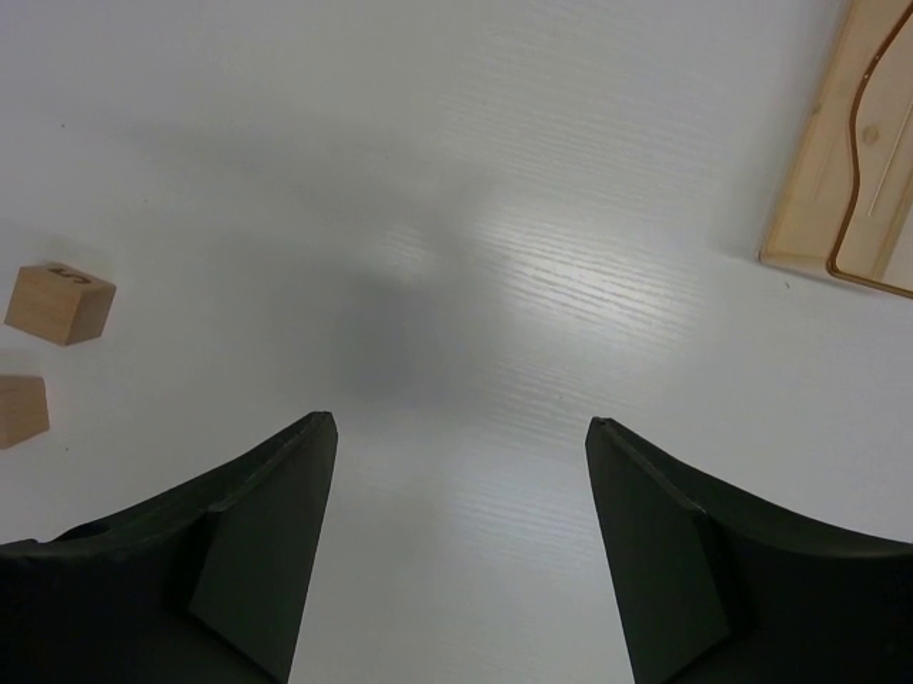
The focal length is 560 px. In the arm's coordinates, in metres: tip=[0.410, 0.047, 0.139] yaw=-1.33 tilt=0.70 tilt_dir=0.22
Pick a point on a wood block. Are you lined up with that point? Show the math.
Wood block: at (59, 305)
Going straight down, the gripper lands at: (453, 345)
Offset right in the picture ~ -0.187 m
Offset up in the picture ~ 0.024 m
Picture right, in the arm's axes = (cos(yaw), sin(yaw)) = (cos(-1.33), sin(-1.33)) = (0.238, -0.971)
Picture up, in the arm's axes = (-sin(yaw), cos(yaw)) = (0.971, 0.238)
Move = offset right * picture right + offset up * picture up = -0.187 * (0.238, -0.971) + 0.024 * (0.971, 0.238) = (-0.021, 0.187) m
Target = tip + move = (0.410, 0.047) + (-0.021, 0.187) = (0.389, 0.234) m
Length of the move = sqrt((-0.021)**2 + 0.187**2) = 0.188 m
Lined up (within 0.02 m)? 0.188 >= 0.02, so no
